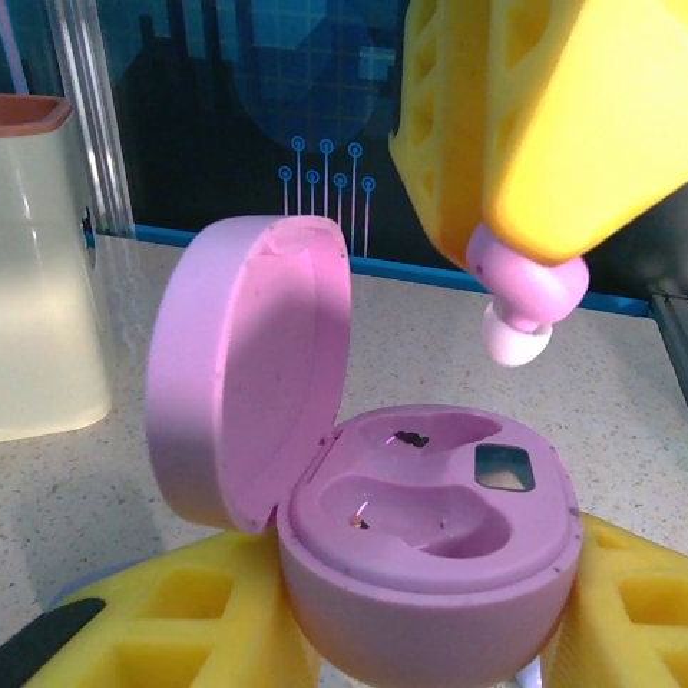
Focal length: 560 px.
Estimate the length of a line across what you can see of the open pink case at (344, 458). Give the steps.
Real size ~ 5.8 cm
Edges: (171, 282), (536, 654)
Size in pixels = sqrt((536 - 171)**2 + (654 - 282)**2) = 521 px
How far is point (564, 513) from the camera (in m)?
0.069
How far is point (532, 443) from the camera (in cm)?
8.8
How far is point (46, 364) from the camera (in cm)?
35.8
